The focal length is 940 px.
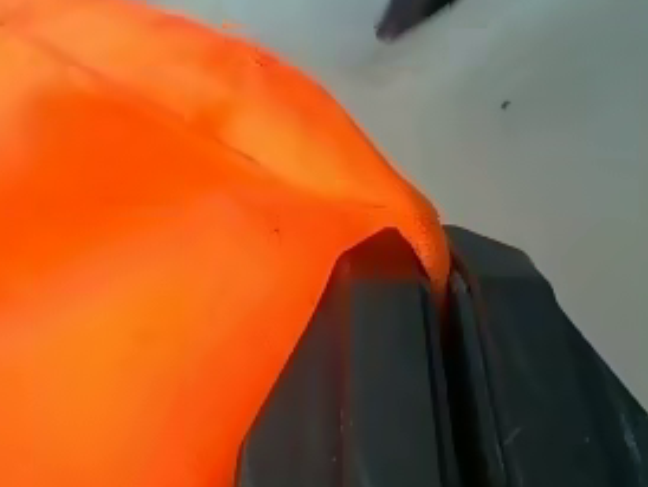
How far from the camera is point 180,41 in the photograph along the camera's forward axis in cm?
13.2

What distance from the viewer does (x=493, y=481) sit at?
0.064 metres

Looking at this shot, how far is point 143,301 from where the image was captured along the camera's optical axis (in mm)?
115

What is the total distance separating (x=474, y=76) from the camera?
0.206 metres

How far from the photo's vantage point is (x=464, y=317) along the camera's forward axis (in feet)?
0.254

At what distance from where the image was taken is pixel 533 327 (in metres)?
0.075

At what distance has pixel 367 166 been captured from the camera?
0.358 feet

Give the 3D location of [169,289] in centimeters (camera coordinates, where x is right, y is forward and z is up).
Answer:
(-1.9, 11.4, -0.5)

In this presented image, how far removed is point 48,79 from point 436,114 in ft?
0.303

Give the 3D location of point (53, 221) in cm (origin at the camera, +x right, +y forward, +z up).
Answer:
(-3.6, 12.5, 0.3)

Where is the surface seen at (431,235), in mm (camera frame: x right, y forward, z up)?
(10, 88, 1)

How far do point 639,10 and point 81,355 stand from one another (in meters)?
0.165

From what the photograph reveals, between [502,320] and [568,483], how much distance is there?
0.052ft

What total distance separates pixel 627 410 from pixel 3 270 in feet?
0.280

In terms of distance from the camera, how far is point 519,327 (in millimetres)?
75

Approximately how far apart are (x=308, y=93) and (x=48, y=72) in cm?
3.8

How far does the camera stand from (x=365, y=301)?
7.8 cm
